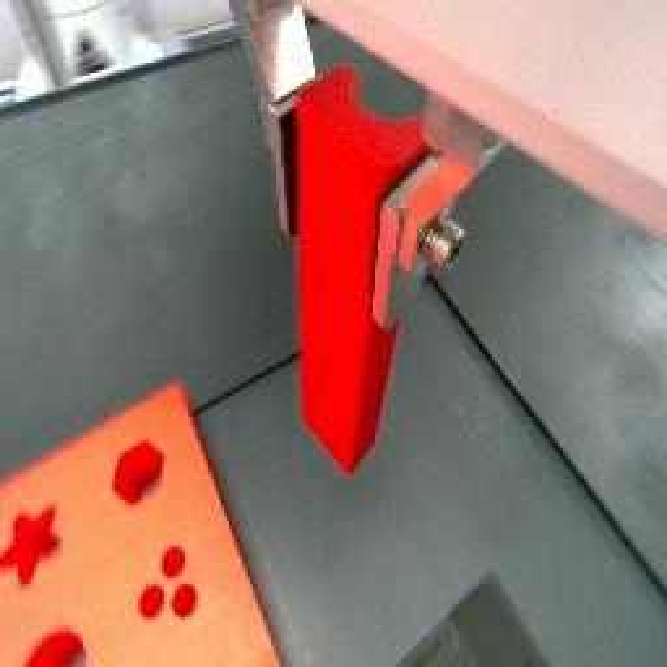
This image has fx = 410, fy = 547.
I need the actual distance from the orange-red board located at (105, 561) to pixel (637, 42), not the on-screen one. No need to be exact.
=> 12 in.
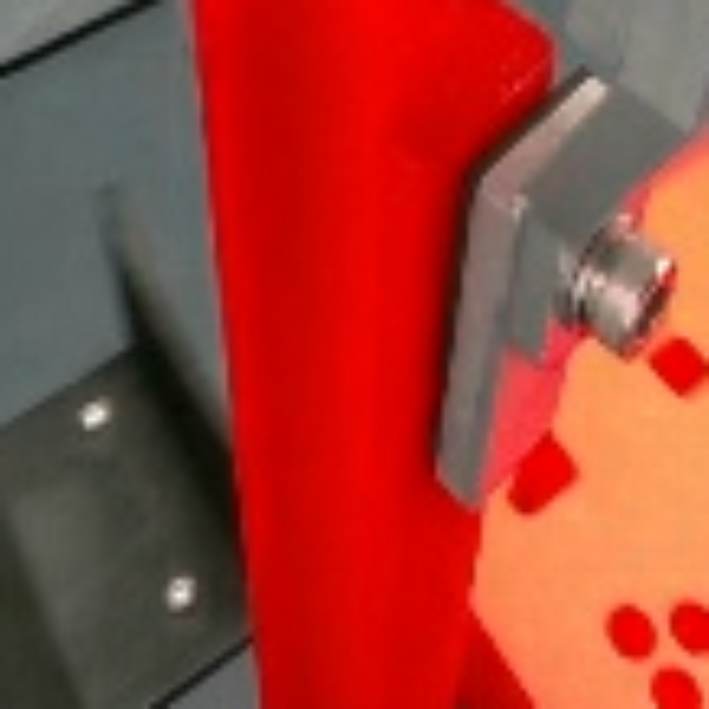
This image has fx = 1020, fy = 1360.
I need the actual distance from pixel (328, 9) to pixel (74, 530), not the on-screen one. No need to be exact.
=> 11 in.
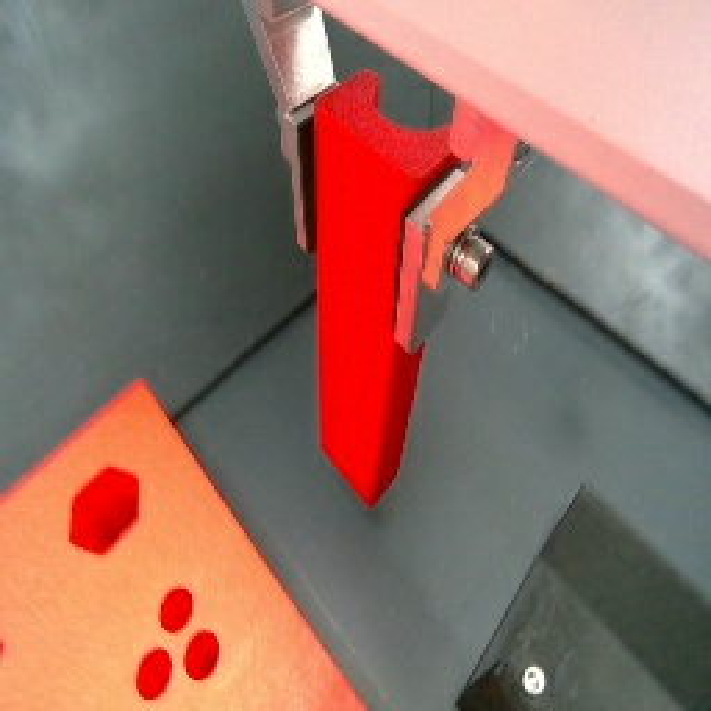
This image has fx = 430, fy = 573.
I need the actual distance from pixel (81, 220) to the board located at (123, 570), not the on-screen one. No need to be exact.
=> 6 in.
